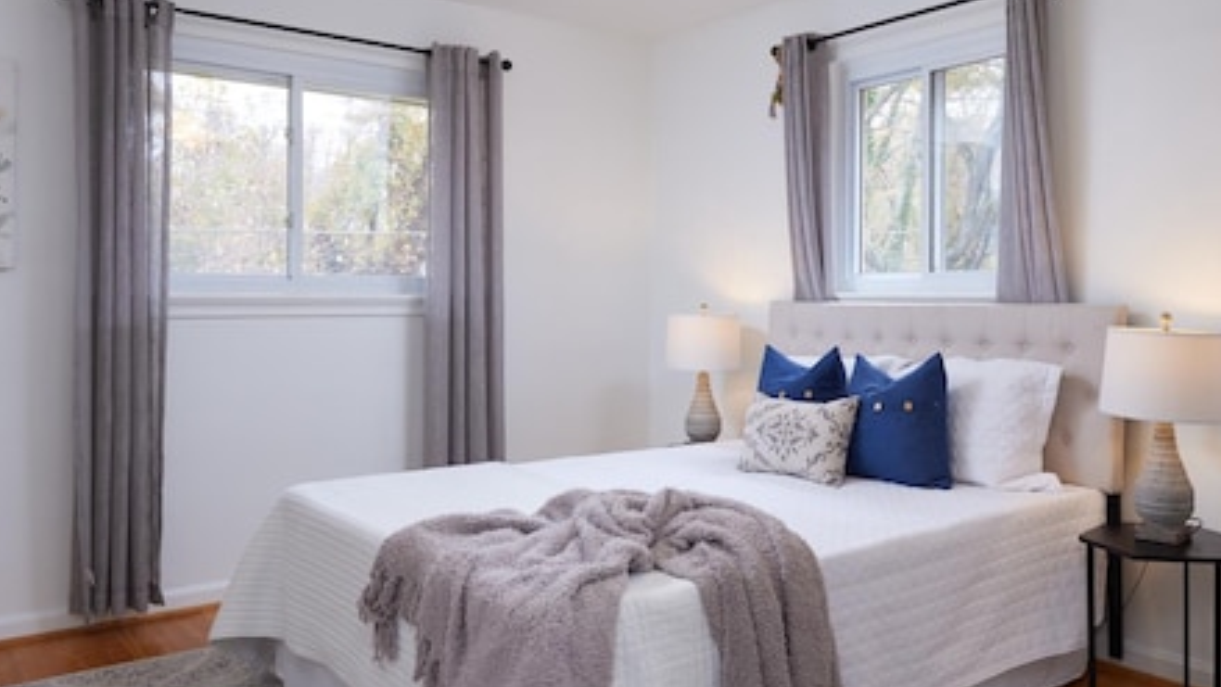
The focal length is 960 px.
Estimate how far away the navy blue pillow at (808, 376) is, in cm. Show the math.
Edge pixels: (758, 375), (846, 377)
True size ≈ 31.7 cm
Size in pixels = sqrt((846 - 758)^2 + (377 - 375)^2) = 88 px
Depth = focal length * true size / size in pixels = 960 * 31.7 / 88 = 345.8 cm
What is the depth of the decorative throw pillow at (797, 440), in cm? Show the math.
Edge pixels: (739, 440), (850, 440)
True size ≈ 36.0 cm
Size in pixels = 850 - 739 = 111 px
Depth = focal length * true size / size in pixels = 960 * 36.0 / 111 = 311.4 cm
